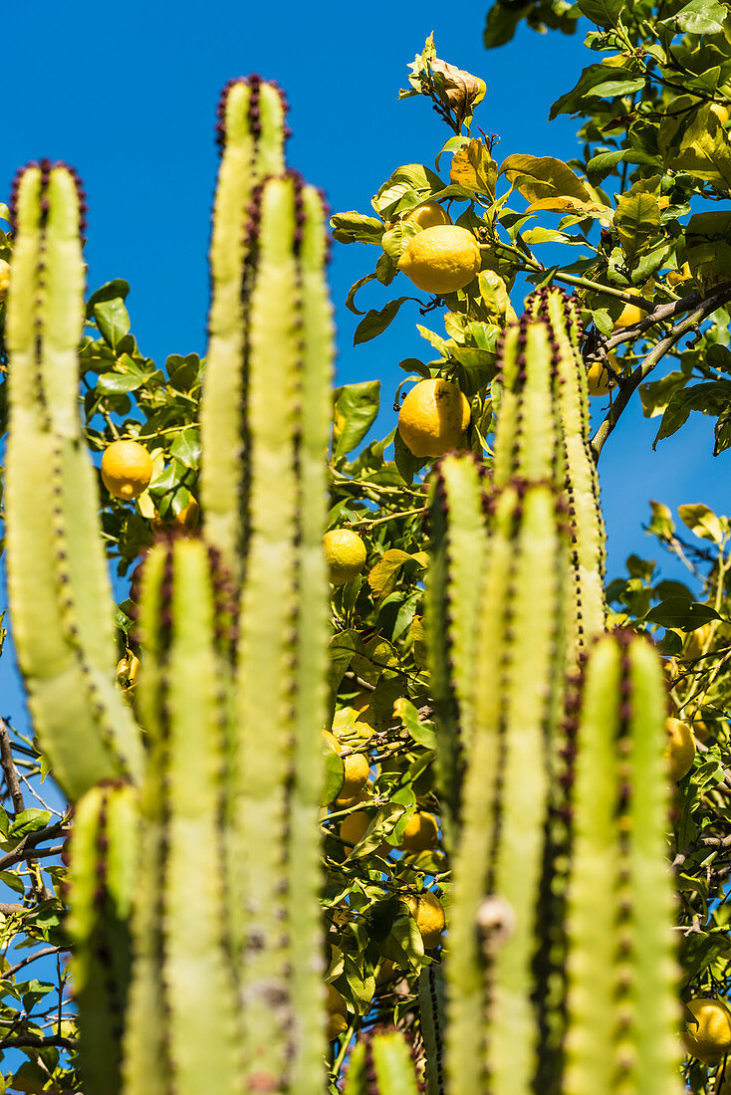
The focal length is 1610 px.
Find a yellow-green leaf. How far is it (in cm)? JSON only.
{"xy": [543, 177], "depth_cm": 157.7}
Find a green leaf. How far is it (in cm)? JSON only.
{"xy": [597, 89], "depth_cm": 159.5}
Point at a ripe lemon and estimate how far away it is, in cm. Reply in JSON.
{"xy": [442, 259], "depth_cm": 150.4}
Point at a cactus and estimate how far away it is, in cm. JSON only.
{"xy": [227, 299], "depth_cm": 110.0}
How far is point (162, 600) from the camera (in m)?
0.975
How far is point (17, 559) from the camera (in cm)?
105.5
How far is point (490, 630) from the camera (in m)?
1.012
